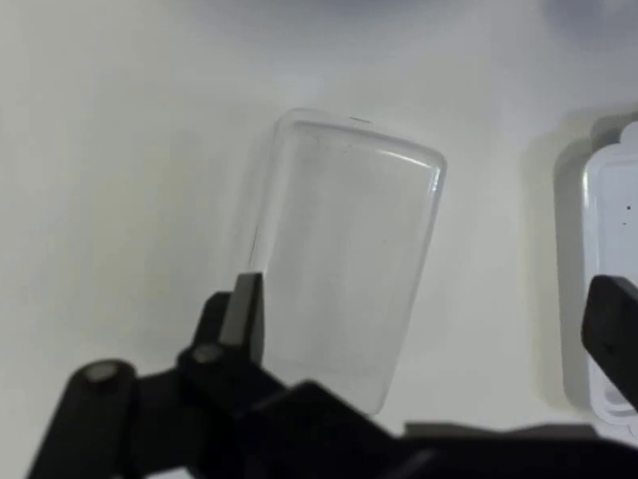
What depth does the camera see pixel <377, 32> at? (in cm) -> approx. 32.1 centimetres
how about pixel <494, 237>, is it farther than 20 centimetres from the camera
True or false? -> true
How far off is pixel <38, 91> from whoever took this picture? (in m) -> approx. 0.324 metres
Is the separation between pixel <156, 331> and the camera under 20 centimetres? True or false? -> false
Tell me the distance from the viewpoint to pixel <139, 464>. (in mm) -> approx. 110 millimetres
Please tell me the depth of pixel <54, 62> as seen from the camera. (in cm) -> approx. 32.2 centimetres
